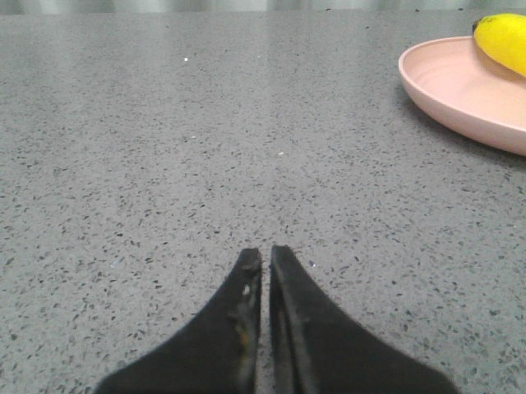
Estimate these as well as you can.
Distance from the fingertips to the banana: 32 centimeters.
